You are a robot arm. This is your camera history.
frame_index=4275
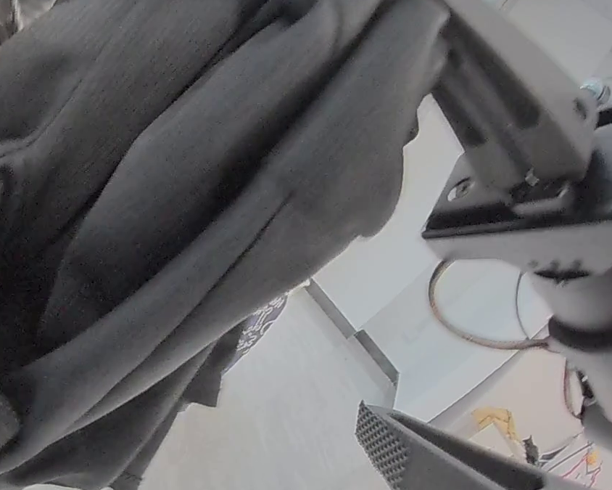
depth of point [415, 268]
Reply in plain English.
2.52m from the camera.

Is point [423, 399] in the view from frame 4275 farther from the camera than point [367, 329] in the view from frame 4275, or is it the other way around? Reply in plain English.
Farther: point [367, 329] in the view from frame 4275

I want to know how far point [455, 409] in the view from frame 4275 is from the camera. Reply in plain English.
Roughly 1.73m.

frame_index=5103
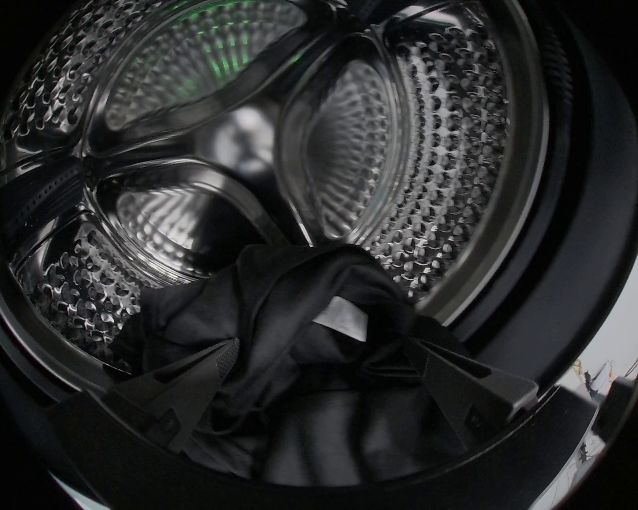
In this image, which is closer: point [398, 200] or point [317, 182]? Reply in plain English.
point [317, 182]

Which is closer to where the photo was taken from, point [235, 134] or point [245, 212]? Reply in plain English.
That would be point [235, 134].

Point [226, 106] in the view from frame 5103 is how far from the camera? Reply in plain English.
0.14m.

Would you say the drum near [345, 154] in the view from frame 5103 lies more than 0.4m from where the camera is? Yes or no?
No.

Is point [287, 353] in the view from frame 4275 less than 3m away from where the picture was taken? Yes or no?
Yes.

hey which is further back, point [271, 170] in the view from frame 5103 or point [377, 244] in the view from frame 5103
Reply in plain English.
Point [377, 244] in the view from frame 5103 sits farther back.

